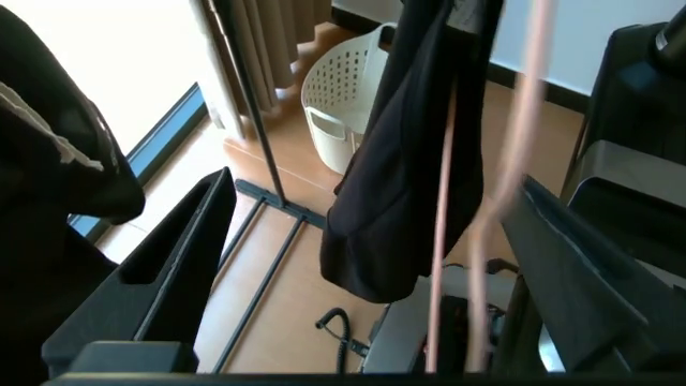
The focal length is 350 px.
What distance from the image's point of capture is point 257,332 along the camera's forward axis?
103.9cm

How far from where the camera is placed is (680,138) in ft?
1.18

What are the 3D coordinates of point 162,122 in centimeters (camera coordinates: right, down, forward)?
(-70.0, -27.9, 137.1)

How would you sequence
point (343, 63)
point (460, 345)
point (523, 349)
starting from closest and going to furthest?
1. point (523, 349)
2. point (460, 345)
3. point (343, 63)

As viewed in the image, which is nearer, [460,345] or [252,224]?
[460,345]

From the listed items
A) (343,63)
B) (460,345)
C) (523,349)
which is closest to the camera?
(523,349)

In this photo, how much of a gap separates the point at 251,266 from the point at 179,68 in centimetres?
87.5

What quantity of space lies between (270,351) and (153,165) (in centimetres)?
80.3

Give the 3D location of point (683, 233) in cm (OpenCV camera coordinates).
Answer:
(32.6, 3.8, 32.8)

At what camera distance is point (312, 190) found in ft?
4.13

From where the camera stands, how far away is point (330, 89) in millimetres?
1222

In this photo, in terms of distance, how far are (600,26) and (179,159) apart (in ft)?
5.07

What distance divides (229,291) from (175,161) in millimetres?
572

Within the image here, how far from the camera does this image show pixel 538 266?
0.405 feet

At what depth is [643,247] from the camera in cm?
33.5

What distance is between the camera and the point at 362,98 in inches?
50.70

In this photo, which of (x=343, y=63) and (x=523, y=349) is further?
(x=343, y=63)

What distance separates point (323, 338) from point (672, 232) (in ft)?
2.88

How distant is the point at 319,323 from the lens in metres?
1.03

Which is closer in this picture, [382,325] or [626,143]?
[626,143]

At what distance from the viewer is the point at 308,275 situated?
111.7cm

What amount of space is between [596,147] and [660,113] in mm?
88

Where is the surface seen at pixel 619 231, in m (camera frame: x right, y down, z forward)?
(0.282, 0.038, 0.347)
